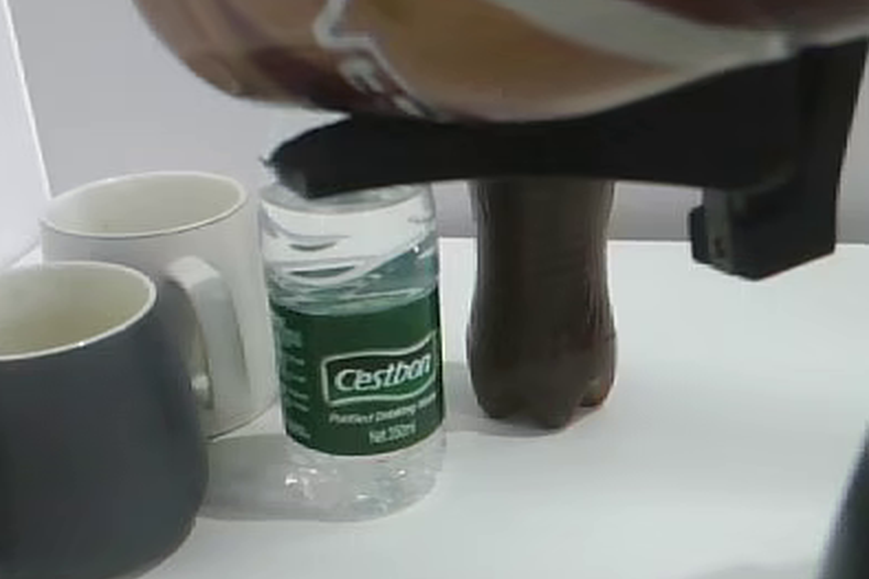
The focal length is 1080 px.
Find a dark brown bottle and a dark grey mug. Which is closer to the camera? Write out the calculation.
Dark brown bottle: at (542, 300), depth: about 40.4 cm
Dark grey mug: at (36, 432), depth: about 31.5 cm
Comparison: 31.5 < 40.4
Closer to the camera: dark grey mug
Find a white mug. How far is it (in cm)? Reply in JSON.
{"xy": [227, 293], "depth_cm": 39.9}
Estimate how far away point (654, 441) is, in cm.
41.7
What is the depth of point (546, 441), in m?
0.42
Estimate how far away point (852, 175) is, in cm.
60.4
